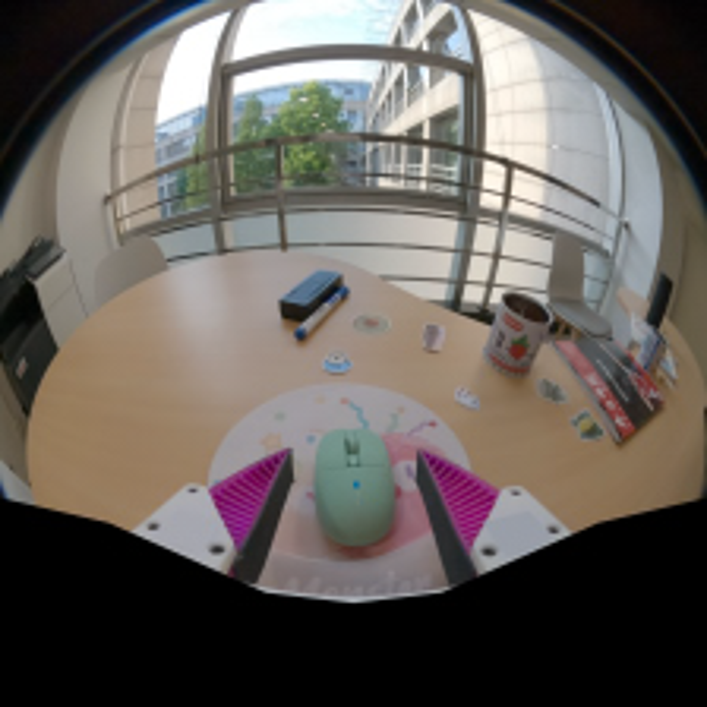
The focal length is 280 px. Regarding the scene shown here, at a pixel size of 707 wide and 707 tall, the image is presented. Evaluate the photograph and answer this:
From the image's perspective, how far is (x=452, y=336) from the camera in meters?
0.37

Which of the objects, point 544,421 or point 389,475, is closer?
point 389,475

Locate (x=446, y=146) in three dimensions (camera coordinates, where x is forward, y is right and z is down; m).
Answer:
(1.106, 0.497, -1.105)

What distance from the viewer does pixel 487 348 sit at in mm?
330

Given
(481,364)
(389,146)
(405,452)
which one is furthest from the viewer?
(389,146)

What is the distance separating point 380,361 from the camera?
33.0 centimetres

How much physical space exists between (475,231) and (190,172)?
1796mm

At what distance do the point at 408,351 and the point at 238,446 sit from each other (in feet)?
0.75

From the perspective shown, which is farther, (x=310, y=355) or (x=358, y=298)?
(x=358, y=298)

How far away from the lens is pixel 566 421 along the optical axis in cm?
24.8

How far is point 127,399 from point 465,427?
1.327 feet

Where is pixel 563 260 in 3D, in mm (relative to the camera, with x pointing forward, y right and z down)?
(1076, 1106, -487)

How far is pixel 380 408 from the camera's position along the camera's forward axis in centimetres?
26.9

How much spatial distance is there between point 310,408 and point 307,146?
1.47m

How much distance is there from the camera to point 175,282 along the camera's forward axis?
53.7 cm

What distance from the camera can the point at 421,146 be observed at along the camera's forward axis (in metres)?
1.15

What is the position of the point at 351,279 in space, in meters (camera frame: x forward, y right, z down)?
(0.511, -0.004, -0.139)

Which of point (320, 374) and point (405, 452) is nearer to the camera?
point (405, 452)

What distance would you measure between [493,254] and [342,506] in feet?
5.69

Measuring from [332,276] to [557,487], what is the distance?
1.408 feet

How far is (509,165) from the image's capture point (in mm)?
1097

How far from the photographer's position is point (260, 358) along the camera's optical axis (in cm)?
33.0

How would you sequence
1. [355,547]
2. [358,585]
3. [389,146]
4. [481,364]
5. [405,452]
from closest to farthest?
[358,585]
[355,547]
[405,452]
[481,364]
[389,146]
